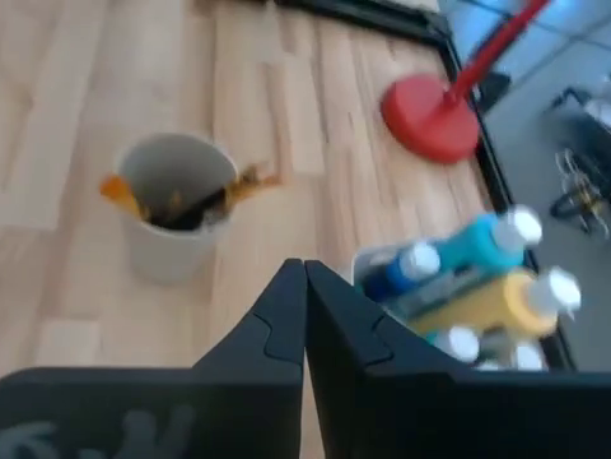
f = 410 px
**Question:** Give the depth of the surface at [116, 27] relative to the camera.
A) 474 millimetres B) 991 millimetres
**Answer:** A

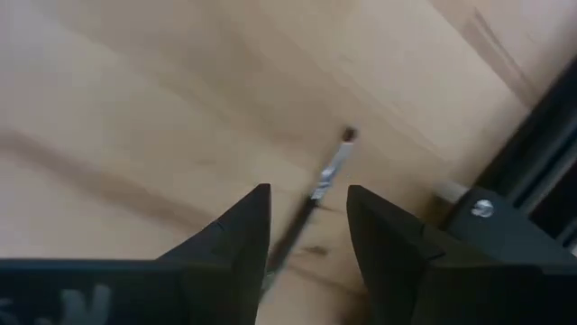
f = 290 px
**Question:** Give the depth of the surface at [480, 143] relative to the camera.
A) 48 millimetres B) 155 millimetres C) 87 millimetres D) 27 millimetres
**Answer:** B

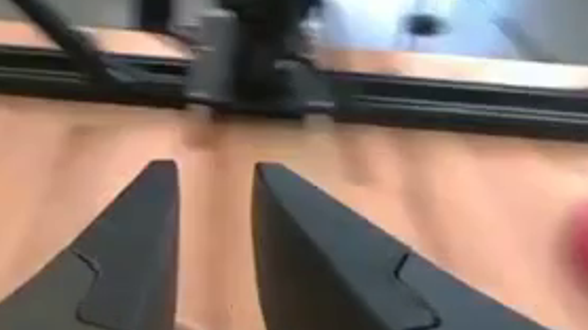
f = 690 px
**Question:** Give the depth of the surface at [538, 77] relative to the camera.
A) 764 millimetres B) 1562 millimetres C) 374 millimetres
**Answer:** A

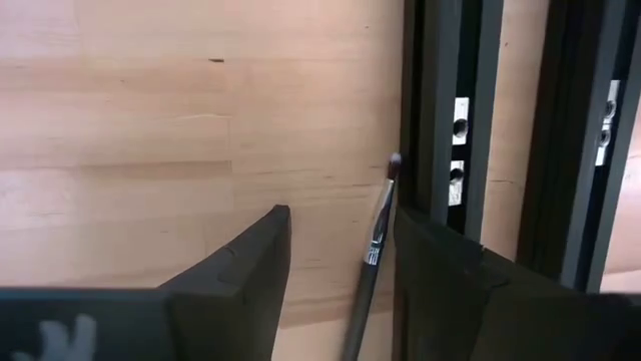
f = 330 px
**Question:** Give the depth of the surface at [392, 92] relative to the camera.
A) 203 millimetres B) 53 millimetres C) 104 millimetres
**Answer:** C

